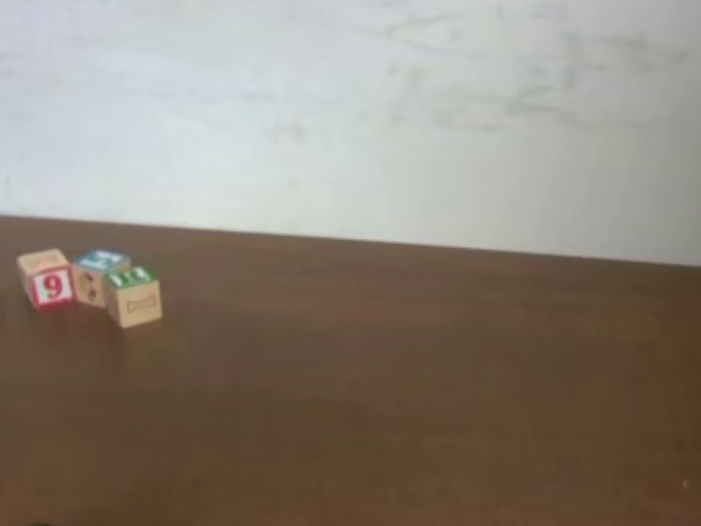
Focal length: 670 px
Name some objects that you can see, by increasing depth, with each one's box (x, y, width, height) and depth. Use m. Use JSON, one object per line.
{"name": "wooden alphabet block", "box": [107, 268, 55, 59], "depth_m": 0.463}
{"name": "wooden alphabet block", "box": [18, 250, 56, 61], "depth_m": 0.476}
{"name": "wooden alphabet block", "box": [74, 250, 57, 57], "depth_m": 0.477}

